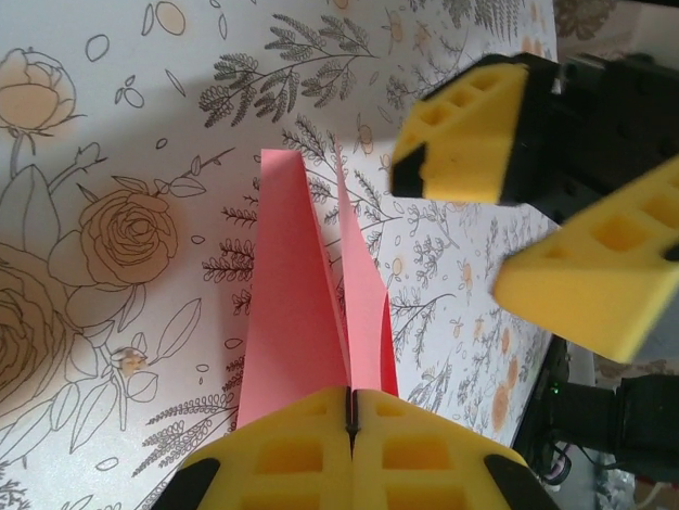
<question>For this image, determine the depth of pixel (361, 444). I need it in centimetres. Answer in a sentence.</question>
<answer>The distance between the lens and pixel (361, 444) is 6.7 cm.</answer>
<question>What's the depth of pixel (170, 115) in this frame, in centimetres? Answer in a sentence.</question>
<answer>Pixel (170, 115) has a depth from the camera of 12.4 cm.</answer>
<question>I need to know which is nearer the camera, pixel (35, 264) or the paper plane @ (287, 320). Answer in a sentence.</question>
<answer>In the depth comparison of pixel (35, 264) and the paper plane @ (287, 320), the closer one is pixel (35, 264).</answer>
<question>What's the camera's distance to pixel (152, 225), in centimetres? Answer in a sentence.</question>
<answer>The camera sees pixel (152, 225) at a depth of 12.0 cm.</answer>
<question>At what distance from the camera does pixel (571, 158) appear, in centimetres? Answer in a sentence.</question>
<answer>Pixel (571, 158) has a depth from the camera of 17.0 cm.</answer>
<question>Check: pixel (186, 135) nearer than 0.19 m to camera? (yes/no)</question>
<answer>Yes.</answer>
